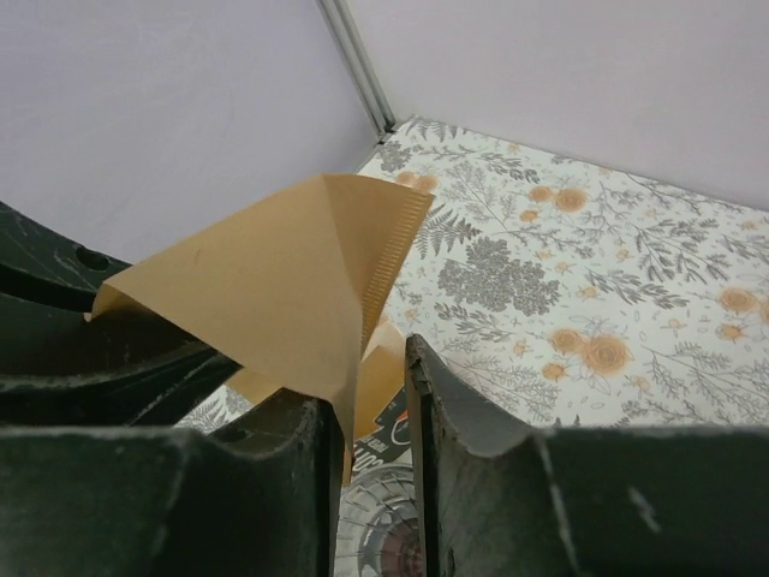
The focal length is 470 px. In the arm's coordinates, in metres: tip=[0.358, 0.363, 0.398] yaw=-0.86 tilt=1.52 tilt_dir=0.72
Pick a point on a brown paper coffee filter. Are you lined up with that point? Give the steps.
Brown paper coffee filter: at (281, 285)
Going straight down, the gripper lands at: (375, 345)
Offset right in the picture ≈ -0.012 m
Offset up in the picture ≈ 0.000 m
Picture right, in the arm's axes = (cos(yaw), sin(yaw)) = (cos(-0.86), sin(-0.86)) = (0.652, -0.758)
Picture up, in the arm's axes = (-sin(yaw), cos(yaw)) = (0.758, 0.652)
Move = offset right · picture right + offset up · picture up = -0.012 · (0.652, -0.758) + 0.000 · (0.758, 0.652) = (-0.008, 0.009) m
Target = tip + move = (0.358, 0.363) + (-0.008, 0.009) = (0.350, 0.372) m
Distance to move = √((-0.008)² + 0.009²) = 0.012 m
Lined up (within 0.02 m)? 0.012 < 0.02, so yes
